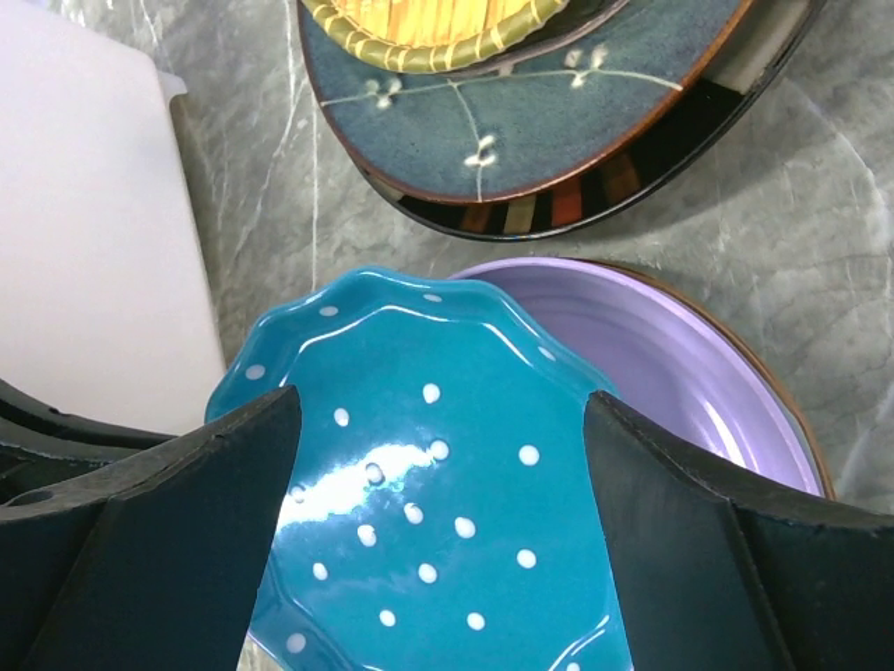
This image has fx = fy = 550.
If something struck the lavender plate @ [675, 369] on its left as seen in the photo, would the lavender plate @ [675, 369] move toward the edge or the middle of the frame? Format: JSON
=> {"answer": "the edge"}
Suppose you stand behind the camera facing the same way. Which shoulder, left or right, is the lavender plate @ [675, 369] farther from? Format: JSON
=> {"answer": "left"}
